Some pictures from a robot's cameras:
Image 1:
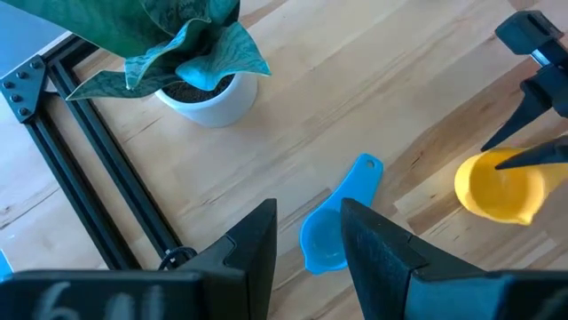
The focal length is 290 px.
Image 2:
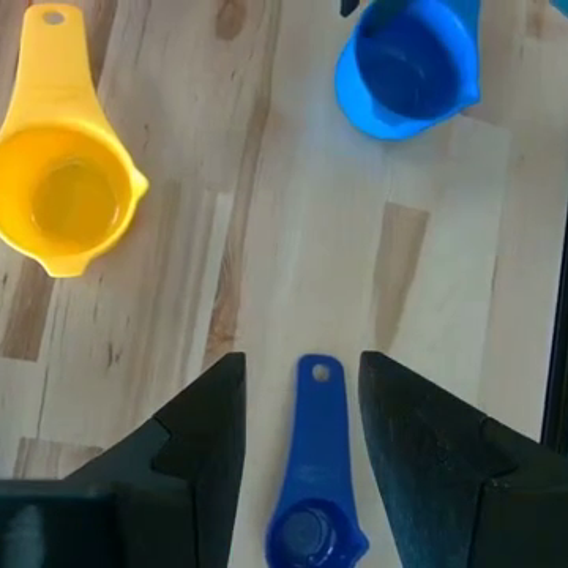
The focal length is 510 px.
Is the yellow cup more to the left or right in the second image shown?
Left
